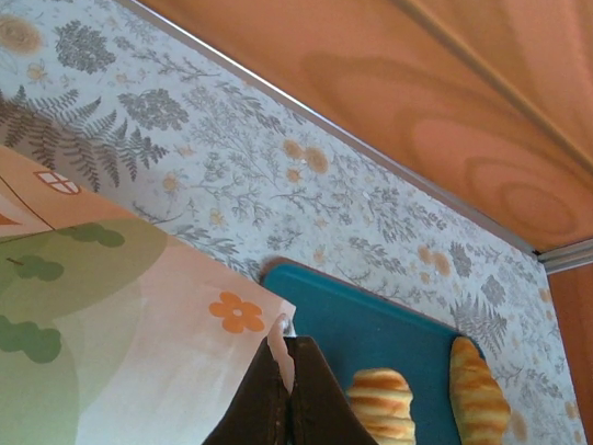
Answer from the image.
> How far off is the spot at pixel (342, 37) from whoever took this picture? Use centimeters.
53.5 cm
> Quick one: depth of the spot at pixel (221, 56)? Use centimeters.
53.5 cm
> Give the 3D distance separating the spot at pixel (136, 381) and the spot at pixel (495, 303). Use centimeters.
65.3 cm
